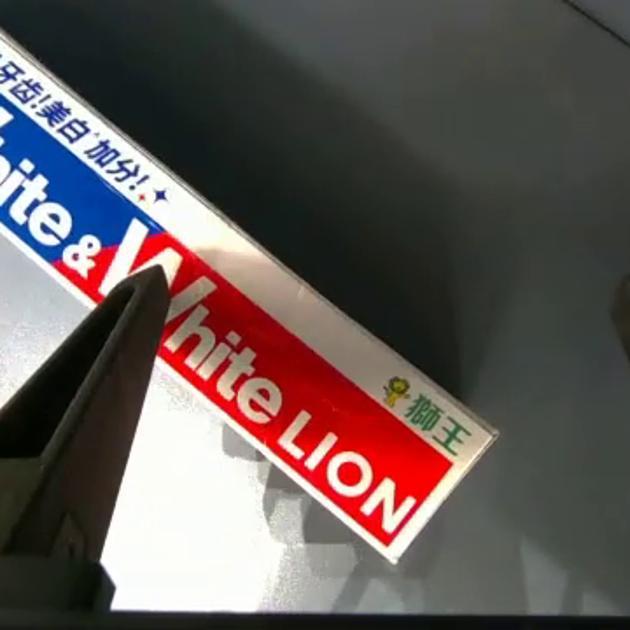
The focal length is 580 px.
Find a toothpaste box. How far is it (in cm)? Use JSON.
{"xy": [375, 440], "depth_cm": 12.8}
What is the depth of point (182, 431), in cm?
16.9
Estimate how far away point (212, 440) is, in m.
0.17
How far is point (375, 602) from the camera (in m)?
0.16
